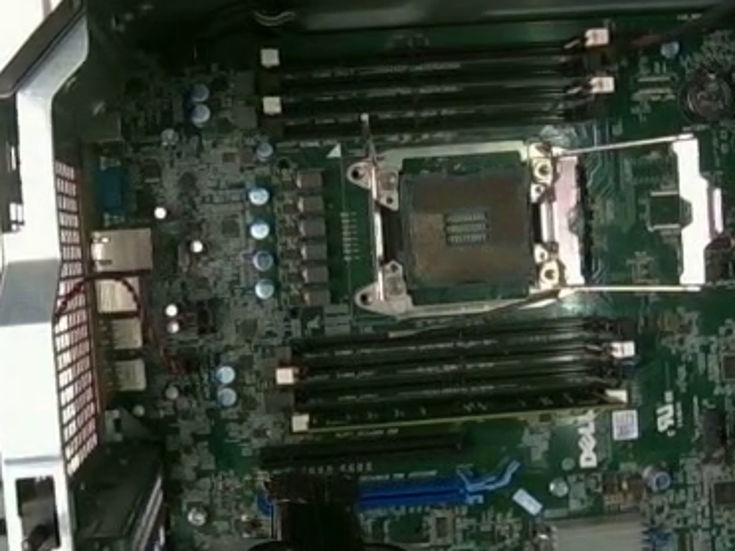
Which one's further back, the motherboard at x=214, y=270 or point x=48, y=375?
the motherboard at x=214, y=270
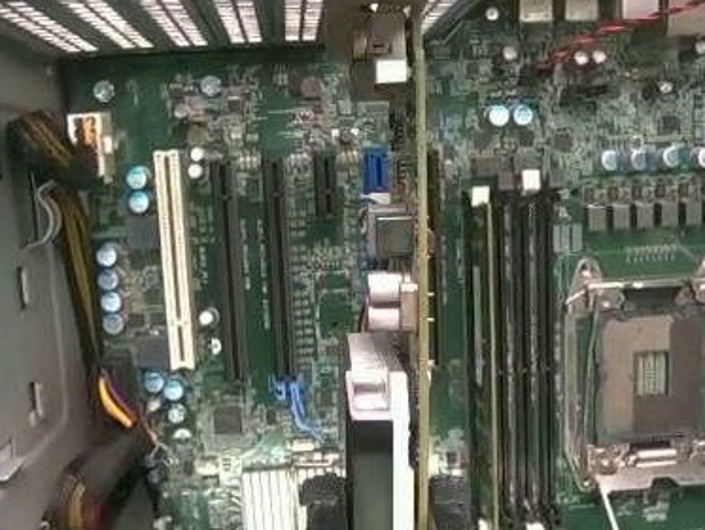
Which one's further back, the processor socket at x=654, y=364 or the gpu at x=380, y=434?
the processor socket
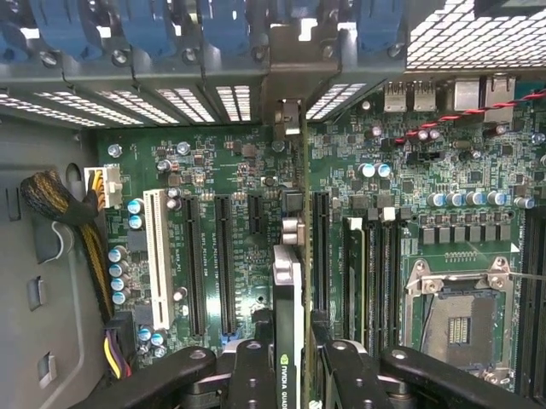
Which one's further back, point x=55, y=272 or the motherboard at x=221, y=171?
the motherboard at x=221, y=171
